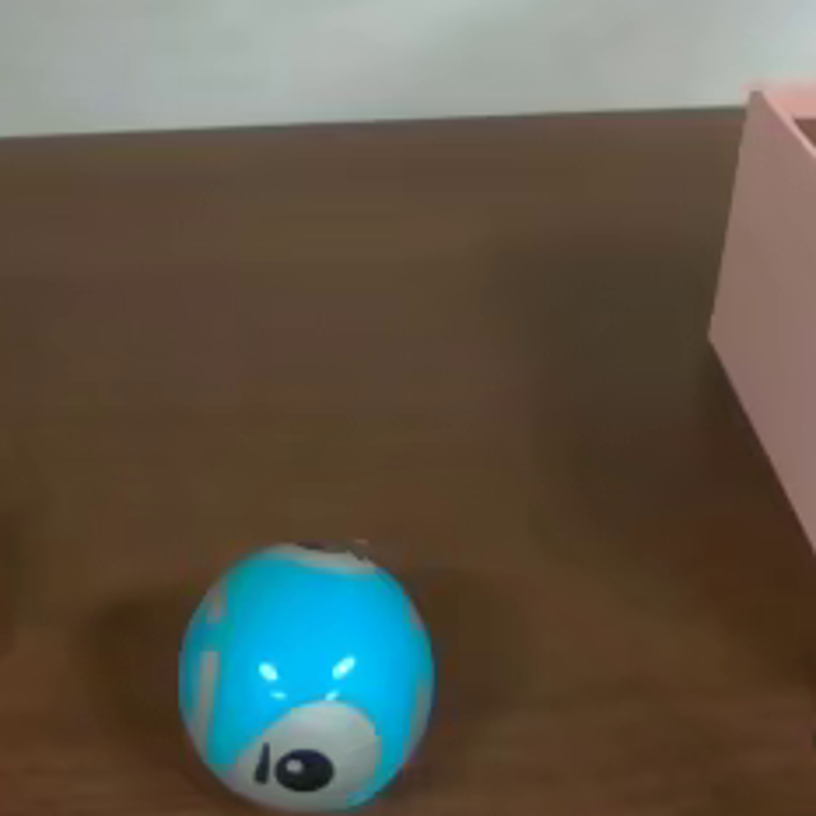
[request] Is the ball small enough across to fit a 13cm opening? Return a boolean.
[reply] true
[request] So how far away from us is the ball in this picture? Round it.
[reply] 24cm
